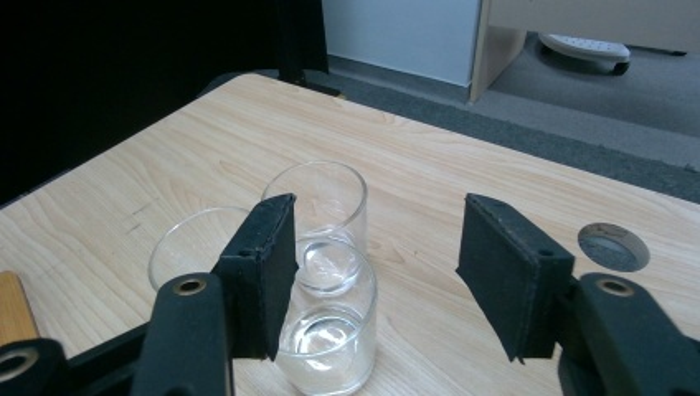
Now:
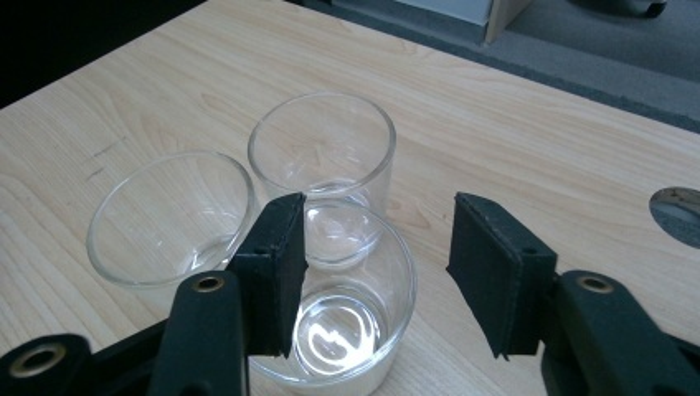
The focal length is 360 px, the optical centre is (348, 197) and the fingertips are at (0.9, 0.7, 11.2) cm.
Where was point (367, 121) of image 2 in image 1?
[351, 179]
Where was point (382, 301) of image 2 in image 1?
[363, 316]
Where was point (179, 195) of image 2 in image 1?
[203, 243]
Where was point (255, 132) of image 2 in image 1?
[265, 192]
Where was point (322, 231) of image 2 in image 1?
[318, 268]
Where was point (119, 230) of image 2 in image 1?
[155, 273]
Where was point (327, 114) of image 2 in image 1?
[321, 176]
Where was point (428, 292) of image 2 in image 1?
[402, 312]
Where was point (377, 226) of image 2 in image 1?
[359, 261]
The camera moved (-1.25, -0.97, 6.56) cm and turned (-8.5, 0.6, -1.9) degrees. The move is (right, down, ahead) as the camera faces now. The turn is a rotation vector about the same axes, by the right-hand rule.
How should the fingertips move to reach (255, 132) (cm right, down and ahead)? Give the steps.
In image 1: (265, 192)
Lens distortion: small
Corrected for the turn = (265, 192) rotated by (8.5, -0.6, 1.9) degrees = (261, 135)
Disparity in x = 261 - 255 = 6 px, too small to triangulate
Depth ~ 18.4 cm
Right of the camera = (x - centre x) * depth / focal length = (255 - 348) * 18.4 / 360 = -4.8 cm
Down from the camera = (y - centre y) * depth / focal length = (132 - 197) * 18.4 / 360 = -3.3 cm
From the fingertips = (right, down, depth) - fingertips = (-4.8, -3.3, 18.4) - (0.9, 0.7, 11.2) = (-5.7, -4.0, 7.2) cm
Would the fingertips close on that exact spot? no
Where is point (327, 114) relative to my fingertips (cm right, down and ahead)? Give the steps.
In image 1: (321, 176)
Lens distortion: small
Corrected for the turn = (321, 176) rotated by (8.5, -0.6, 1.9) degrees = (318, 121)
Disparity in x = 318 - 327 = -9 px, too small to triangulate
Depth ~ 19.9 cm
Right of the camera = (x - centre x) * depth / focal length = (327 - 348) * 19.9 / 360 = -1.2 cm
Down from the camera = (y - centre y) * depth / focal length = (114 - 197) * 19.9 / 360 = -4.6 cm
From the fingertips = (right, down, depth) - fingertips = (-1.2, -4.6, 19.9) - (0.9, 0.7, 11.2) = (-2.1, -5.3, 8.7) cm
Would the fingertips close on that exact spot? no
